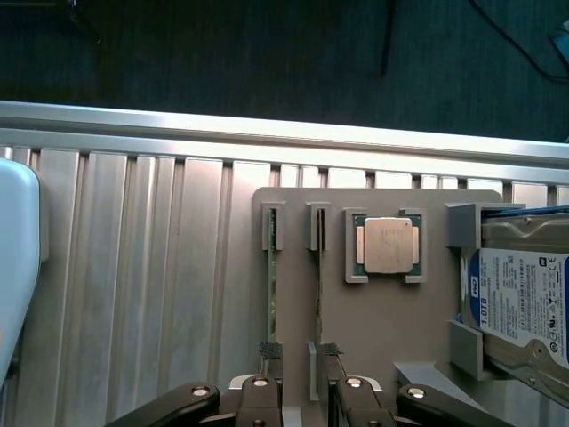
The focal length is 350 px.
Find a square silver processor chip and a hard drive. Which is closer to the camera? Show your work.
Square silver processor chip: at (388, 236), depth ~ 27.1 cm
Hard drive: at (514, 277), depth ~ 21.8 cm
Compare the depths: 21.8 < 27.1
Closer to the camera: hard drive
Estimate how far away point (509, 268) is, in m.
0.223
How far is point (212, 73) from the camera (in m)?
1.166
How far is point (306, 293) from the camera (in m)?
0.281
